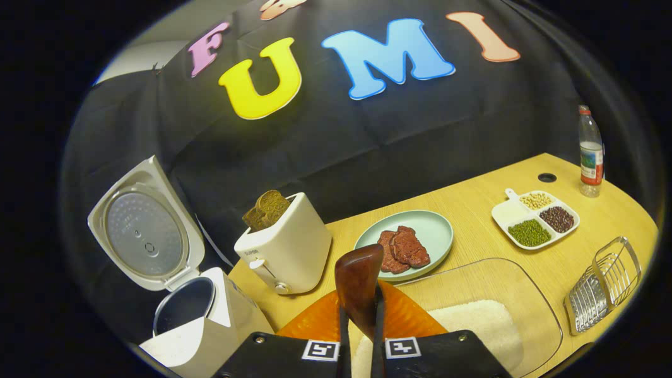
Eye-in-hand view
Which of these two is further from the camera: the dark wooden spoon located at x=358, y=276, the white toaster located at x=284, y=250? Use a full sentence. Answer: Checking the dark wooden spoon located at x=358, y=276 against the white toaster located at x=284, y=250, the farther from the camera turns out to be the white toaster.
